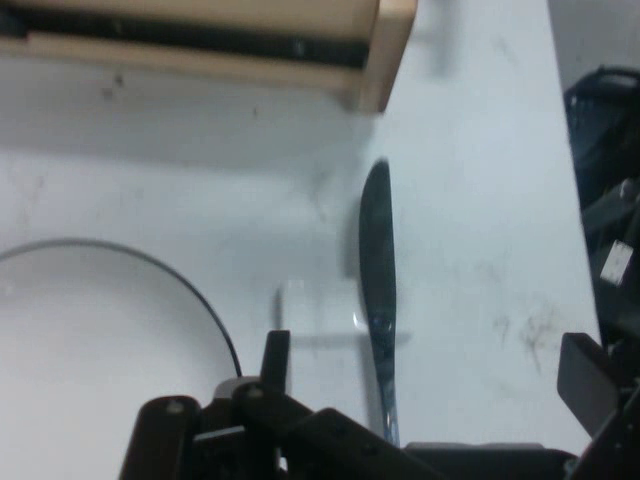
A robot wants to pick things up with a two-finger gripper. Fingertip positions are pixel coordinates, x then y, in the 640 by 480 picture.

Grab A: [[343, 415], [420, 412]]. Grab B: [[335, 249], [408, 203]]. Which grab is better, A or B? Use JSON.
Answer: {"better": "B", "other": "off_balance"}

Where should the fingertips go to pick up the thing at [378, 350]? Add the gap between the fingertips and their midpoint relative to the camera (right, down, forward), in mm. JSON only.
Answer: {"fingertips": [[339, 296], [413, 295]], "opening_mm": 39, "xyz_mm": [29, 29, 315]}

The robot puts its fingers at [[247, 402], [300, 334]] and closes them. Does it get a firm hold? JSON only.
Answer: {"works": false, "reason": "slips"}

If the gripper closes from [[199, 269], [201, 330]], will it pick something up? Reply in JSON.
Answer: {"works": false, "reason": "slips"}

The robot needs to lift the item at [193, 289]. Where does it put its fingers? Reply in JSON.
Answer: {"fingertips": [[180, 324], [220, 275]]}

